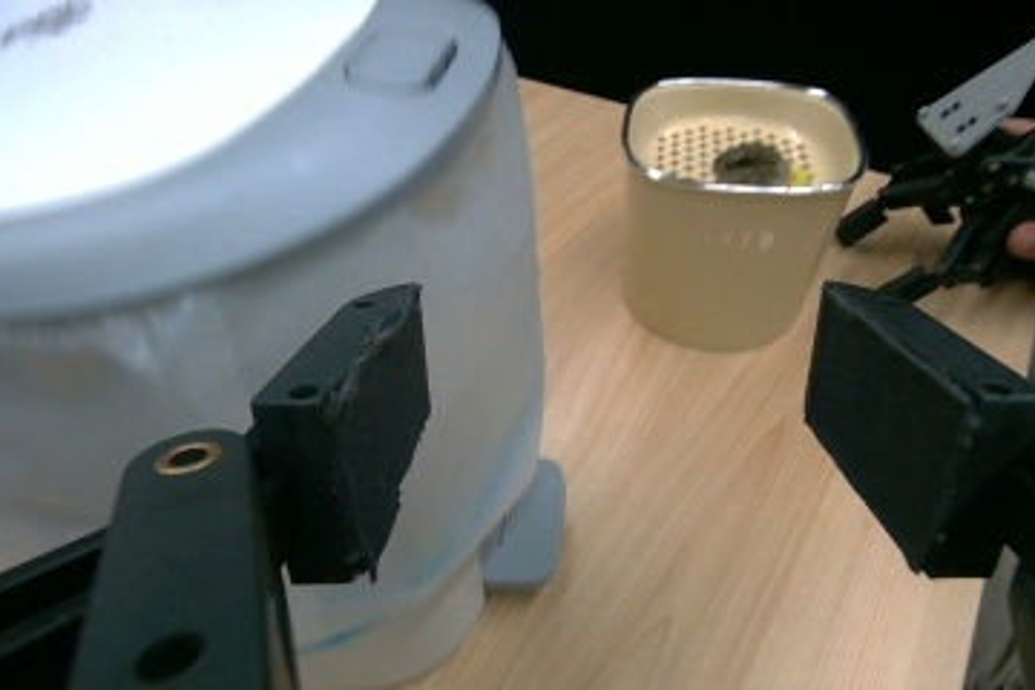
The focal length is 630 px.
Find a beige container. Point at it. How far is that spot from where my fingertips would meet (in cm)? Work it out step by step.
Where the fingertips would meet: pixel (633, 356), depth ≈ 11.2 cm
Beige container: pixel (746, 150), depth ≈ 39.4 cm
Ahead = object depth − fingertip depth = 39.4 − 11.2 = 28.2 cm
Right of the fingertips ≈ 9.6 cm
Down from the fingertips ≈ -12.5 cm
Straight-line distance = √(ahead² + right² + down²) = √(28.2² + 9.6² + (-12.5)²) = 32.3 cm
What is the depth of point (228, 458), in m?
0.07
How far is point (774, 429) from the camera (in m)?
0.38
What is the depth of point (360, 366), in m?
0.08
